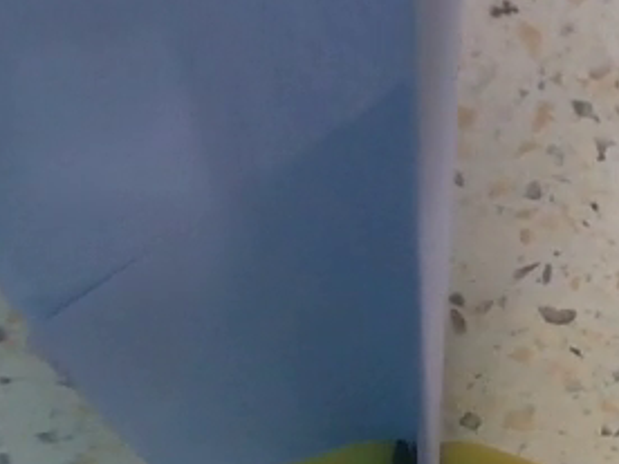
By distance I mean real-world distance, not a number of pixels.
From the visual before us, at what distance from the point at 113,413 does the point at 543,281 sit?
5.7cm

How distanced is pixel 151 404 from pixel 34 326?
1.8 centimetres

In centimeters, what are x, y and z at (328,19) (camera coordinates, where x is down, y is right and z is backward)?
(-2.4, 0.2, -9.8)

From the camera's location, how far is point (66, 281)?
0.368ft

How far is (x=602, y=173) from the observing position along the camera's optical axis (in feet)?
0.317

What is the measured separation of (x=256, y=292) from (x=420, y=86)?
0.032 m

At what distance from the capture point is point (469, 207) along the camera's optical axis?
0.101m

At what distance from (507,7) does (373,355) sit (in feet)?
0.144

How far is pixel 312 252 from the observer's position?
10.5cm

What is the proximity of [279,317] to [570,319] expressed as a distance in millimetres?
35

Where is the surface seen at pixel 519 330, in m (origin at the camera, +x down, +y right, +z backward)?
(0.012, 0.025, -0.103)

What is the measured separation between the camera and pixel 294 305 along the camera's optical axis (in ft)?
0.351

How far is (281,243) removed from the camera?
10.6cm

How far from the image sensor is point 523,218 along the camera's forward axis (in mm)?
100

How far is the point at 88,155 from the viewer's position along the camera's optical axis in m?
0.106

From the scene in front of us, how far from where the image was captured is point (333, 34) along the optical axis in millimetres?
98

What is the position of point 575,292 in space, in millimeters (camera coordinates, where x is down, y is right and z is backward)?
(7, 31, -101)

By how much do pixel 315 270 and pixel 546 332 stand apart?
2.8 centimetres
